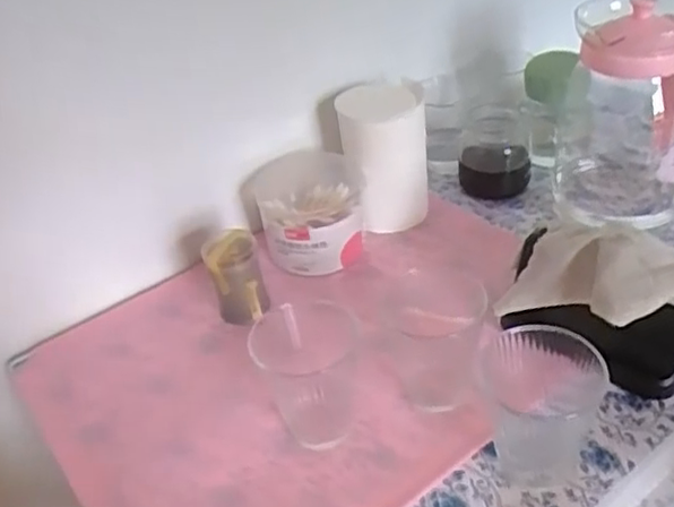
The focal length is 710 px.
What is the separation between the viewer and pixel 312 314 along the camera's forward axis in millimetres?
603

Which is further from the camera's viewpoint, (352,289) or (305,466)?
(352,289)

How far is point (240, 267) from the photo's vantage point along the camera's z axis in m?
0.58

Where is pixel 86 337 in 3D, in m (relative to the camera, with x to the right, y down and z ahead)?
(-0.220, 0.074, 0.622)

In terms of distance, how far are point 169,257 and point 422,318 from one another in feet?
0.80

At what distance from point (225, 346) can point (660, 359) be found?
33.7 cm

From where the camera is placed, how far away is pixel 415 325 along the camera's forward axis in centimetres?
57.5

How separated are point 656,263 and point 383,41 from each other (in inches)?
17.47

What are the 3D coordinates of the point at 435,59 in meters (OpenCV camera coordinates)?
(0.125, -0.246, 0.897)

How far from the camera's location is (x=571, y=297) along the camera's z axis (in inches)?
20.97

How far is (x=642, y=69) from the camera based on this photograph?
0.59m

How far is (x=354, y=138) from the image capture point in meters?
0.61

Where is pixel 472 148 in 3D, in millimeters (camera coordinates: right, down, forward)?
(144, -111, 754)

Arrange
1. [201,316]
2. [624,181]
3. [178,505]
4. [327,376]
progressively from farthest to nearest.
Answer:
[624,181] → [201,316] → [327,376] → [178,505]

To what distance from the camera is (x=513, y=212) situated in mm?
712

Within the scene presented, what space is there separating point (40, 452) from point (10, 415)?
0.05 metres

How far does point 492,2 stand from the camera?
879 mm

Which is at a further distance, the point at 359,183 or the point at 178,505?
the point at 359,183

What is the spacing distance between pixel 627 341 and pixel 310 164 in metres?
0.33

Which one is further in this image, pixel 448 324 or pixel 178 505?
pixel 448 324

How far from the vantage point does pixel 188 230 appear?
652 mm

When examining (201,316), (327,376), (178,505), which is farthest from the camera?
(201,316)

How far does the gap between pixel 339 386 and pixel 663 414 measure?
233mm
